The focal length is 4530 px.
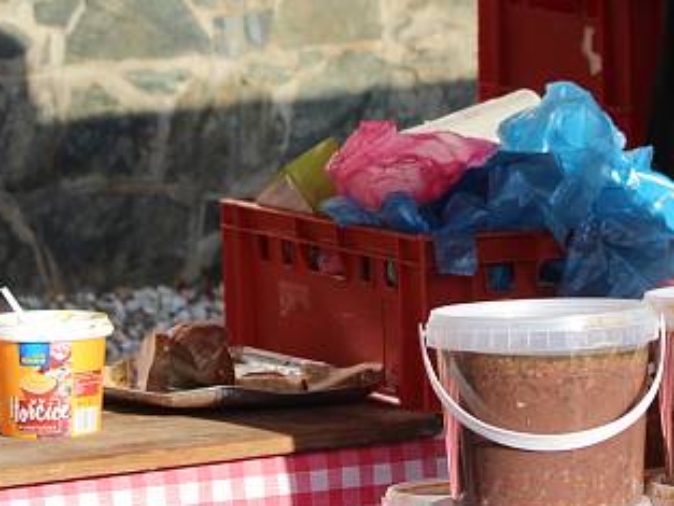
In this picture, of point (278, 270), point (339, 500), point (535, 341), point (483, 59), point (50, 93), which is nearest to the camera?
point (535, 341)

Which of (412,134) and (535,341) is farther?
(412,134)

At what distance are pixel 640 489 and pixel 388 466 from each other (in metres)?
2.44

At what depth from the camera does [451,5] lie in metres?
15.7

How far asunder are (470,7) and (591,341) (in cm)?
1183

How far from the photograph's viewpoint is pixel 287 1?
15.2 metres

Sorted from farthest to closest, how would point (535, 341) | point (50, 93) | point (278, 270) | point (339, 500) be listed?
point (50, 93)
point (278, 270)
point (339, 500)
point (535, 341)

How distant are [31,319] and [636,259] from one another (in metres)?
1.15

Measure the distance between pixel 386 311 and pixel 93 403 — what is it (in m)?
0.78

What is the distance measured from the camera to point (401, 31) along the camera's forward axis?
51.1 feet

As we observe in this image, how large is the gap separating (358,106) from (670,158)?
267 inches

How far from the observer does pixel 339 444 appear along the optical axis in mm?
6487

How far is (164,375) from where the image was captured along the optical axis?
699 cm

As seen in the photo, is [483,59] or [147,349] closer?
[147,349]

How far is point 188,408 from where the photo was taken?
268 inches

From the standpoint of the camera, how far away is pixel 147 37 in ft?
48.6

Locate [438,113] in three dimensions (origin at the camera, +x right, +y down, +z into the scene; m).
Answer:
(0.35, -0.48, 15.67)

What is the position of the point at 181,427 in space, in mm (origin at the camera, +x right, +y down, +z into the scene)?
(-225, 253, 6605)

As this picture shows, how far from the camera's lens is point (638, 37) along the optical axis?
31.5 feet

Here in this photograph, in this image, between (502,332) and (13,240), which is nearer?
(502,332)

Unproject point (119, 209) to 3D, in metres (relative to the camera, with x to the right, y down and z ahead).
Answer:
(-0.71, -0.14, 14.87)

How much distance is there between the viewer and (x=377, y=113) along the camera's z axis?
15.6 metres

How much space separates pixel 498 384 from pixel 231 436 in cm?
256
